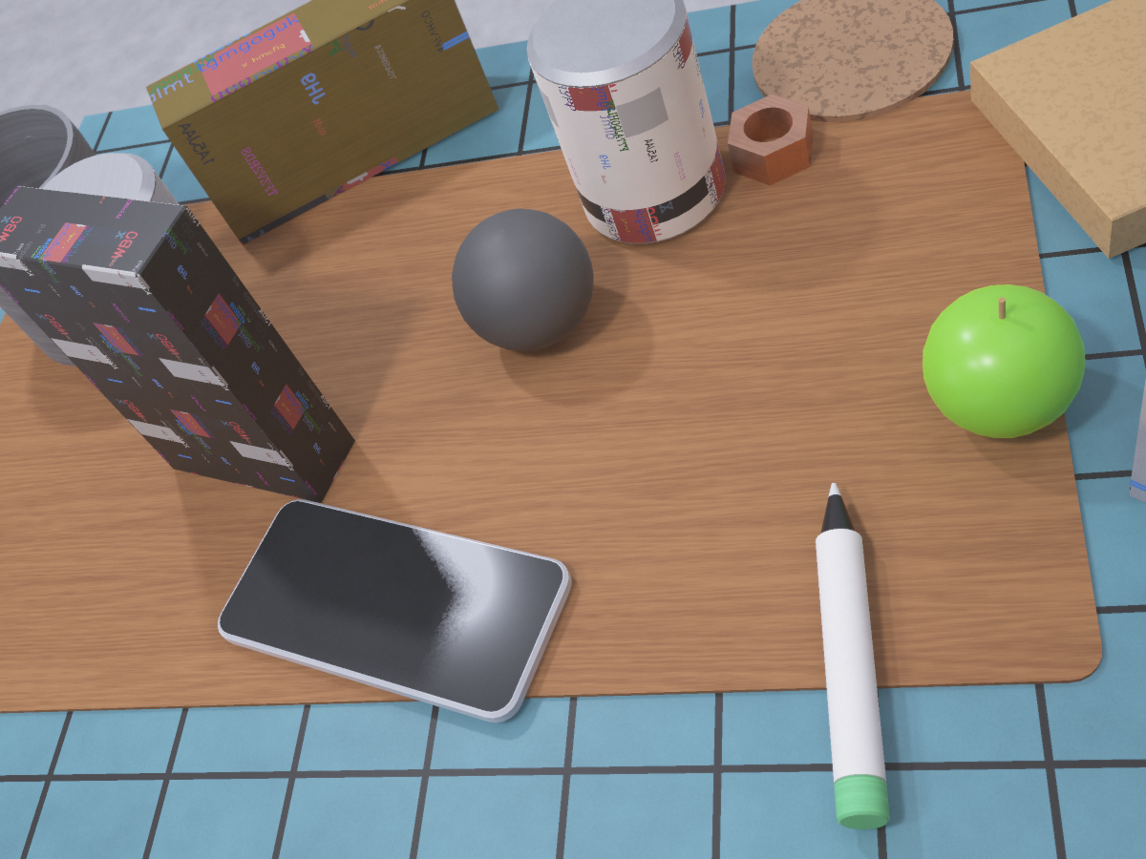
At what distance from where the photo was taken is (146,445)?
2.153 feet

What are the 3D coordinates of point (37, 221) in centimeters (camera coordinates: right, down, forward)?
(-21.3, -8.3, 51.0)

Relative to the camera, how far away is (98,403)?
684 millimetres

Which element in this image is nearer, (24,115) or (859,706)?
(859,706)

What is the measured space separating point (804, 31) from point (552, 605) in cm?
36.0

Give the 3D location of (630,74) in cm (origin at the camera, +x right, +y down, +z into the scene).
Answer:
(2.5, -15.4, 55.5)

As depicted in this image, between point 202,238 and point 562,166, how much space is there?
24.5 cm

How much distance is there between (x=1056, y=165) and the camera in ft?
1.882

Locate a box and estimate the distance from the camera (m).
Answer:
(170, 338), 0.510 m

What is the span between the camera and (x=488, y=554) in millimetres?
552

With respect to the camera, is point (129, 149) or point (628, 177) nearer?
point (628, 177)

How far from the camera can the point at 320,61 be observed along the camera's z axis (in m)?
0.666

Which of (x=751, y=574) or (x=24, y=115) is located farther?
(x=24, y=115)

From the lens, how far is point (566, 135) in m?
0.595

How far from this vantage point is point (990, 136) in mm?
622

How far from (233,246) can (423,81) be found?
0.471 ft

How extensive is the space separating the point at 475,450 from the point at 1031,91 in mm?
309

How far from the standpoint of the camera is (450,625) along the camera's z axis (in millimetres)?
536
